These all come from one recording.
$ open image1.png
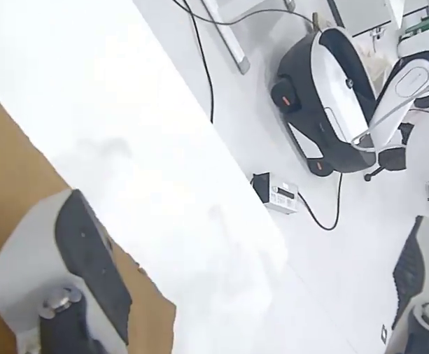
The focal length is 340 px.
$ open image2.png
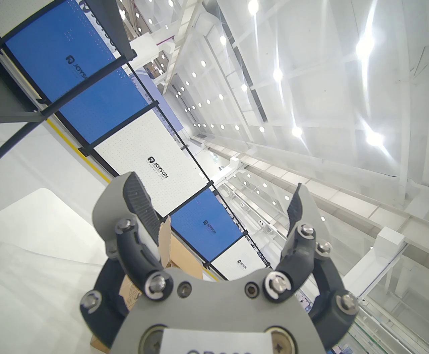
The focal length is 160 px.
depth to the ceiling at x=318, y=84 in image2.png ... 754 centimeters
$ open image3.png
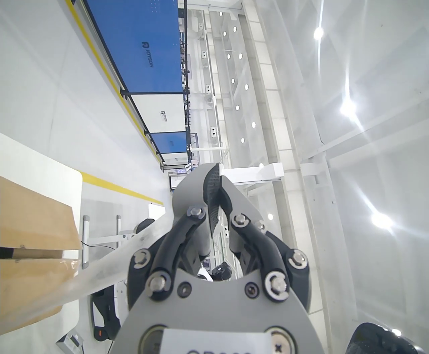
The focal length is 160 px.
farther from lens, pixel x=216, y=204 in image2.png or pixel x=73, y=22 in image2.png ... pixel x=216, y=204 in image2.png
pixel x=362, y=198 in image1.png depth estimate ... 233 centimeters
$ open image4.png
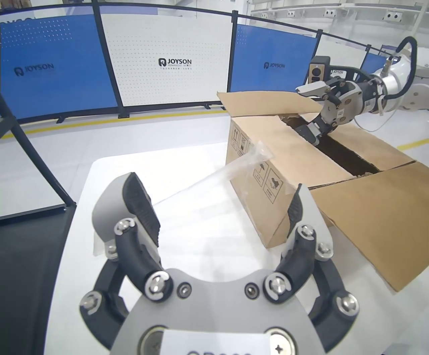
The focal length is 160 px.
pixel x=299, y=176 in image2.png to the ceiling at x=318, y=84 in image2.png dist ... 564 centimeters
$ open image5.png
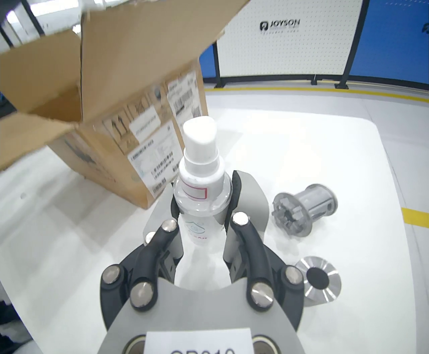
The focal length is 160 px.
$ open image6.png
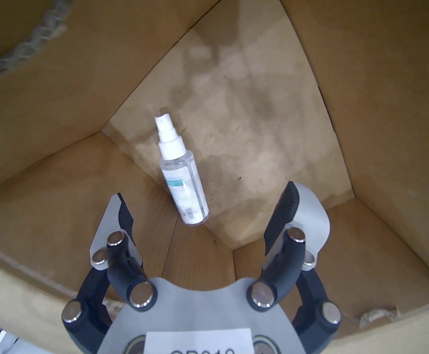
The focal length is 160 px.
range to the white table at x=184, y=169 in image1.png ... 36 centimeters
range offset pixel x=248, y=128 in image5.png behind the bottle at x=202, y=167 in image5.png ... 32 centimeters
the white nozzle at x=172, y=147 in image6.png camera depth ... 17 centimeters
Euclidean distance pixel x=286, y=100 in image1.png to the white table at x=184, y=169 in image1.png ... 133 centimeters
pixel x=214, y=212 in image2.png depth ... 308 centimeters
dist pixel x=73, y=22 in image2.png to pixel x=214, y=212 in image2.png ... 320 centimeters
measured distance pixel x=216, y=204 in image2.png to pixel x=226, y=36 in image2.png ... 1125 centimeters
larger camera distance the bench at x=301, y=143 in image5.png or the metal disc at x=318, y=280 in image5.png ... the bench
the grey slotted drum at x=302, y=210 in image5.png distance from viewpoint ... 18 centimeters
